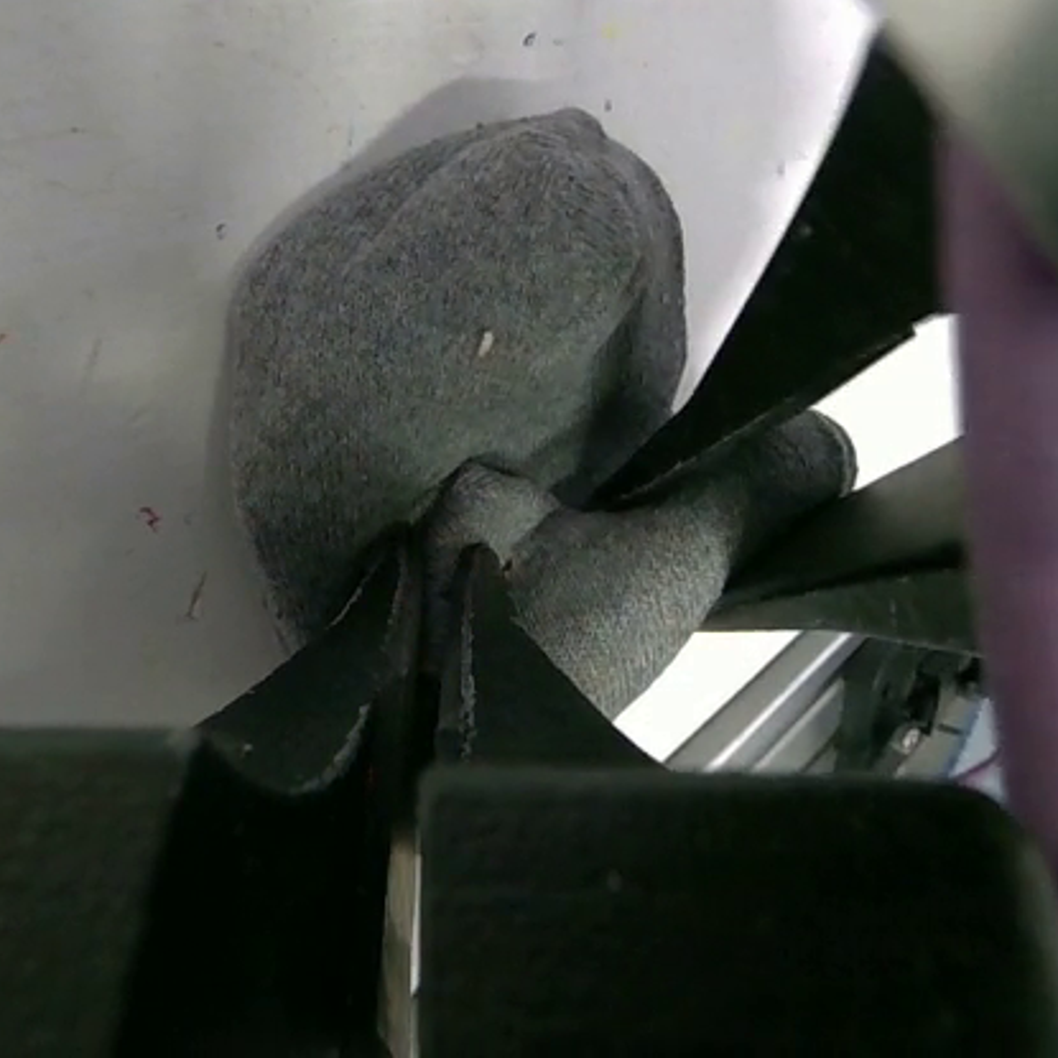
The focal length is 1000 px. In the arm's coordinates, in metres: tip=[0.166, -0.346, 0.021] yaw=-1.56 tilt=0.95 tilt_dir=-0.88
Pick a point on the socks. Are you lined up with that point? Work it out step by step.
Socks: at (452, 332)
Going straight down, the gripper lands at: (393, 547)
Offset right in the image ≈ -0.009 m (measured in the arm's xy plane; from this camera angle, the point appears right of the landing spot)
Offset up in the image ≈ 0.039 m
Image right, in the arm's axes = (cos(yaw), sin(yaw)) = (cos(-1.56), sin(-1.56)) = (0.011, -1.000)
Image up, in the arm's axes = (-sin(yaw), cos(yaw)) = (1.000, 0.011)
Move = offset right × image right + offset up × image up = -0.009 × (0.011, -1.000) + 0.039 × (1.000, 0.011) = (0.039, 0.009) m
New position = tip + move = (0.166, -0.346) + (0.039, 0.009) = (0.205, -0.337) m
Length of the move = √(0.039² + 0.009²) = 0.040 m
Lined up (within 0.02 m)? 0.040 ≥ 0.02, so no
